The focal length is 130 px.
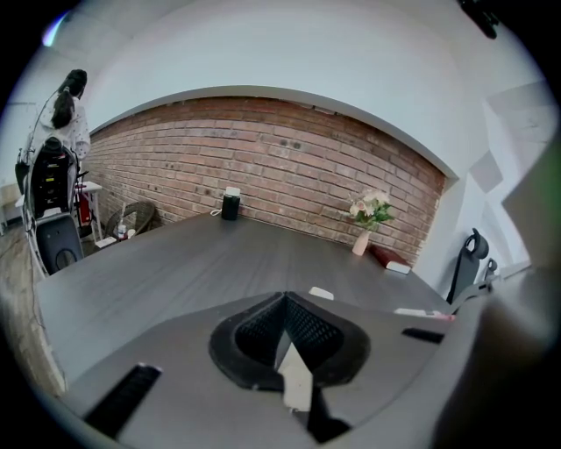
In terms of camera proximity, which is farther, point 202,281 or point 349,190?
point 349,190

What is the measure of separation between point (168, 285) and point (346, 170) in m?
0.819

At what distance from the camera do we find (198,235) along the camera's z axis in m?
0.405

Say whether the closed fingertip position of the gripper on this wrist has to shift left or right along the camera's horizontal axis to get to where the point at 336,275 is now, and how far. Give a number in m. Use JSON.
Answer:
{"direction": "right", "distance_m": 0.160}

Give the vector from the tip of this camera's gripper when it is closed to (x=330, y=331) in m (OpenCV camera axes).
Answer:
(0.018, 0.005, -0.051)

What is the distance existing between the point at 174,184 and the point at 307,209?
0.888 m

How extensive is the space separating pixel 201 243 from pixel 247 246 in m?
0.149

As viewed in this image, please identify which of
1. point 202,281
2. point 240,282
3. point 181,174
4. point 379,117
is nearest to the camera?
point 202,281

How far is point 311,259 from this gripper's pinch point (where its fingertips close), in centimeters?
37.2

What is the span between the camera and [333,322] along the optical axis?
0.199ft

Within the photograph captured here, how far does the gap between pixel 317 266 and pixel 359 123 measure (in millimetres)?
771

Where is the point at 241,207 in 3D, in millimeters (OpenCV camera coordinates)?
(-239, -104, 730)

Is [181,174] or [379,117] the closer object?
[379,117]

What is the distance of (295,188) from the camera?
2.233 ft

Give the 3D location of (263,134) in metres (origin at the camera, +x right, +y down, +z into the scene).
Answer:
(-0.106, -0.488, 0.621)

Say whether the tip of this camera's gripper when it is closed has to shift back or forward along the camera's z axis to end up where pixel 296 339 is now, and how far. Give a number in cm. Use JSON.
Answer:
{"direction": "back", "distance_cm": 2.8}

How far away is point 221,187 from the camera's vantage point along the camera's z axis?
71.0 centimetres

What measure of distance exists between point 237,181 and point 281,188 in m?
0.256

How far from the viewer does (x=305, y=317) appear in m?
0.077

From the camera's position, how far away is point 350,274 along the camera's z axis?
0.417 m

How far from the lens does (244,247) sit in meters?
0.419

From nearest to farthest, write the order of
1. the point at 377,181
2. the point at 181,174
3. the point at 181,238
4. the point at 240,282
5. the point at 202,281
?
the point at 202,281 → the point at 240,282 → the point at 181,238 → the point at 377,181 → the point at 181,174

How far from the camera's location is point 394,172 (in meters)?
0.600

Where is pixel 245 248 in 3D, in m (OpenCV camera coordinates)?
(-0.122, 0.076, 0.418)

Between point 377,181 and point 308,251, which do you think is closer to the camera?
point 308,251

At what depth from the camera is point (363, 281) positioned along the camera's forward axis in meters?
0.381

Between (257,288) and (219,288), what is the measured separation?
0.080 metres
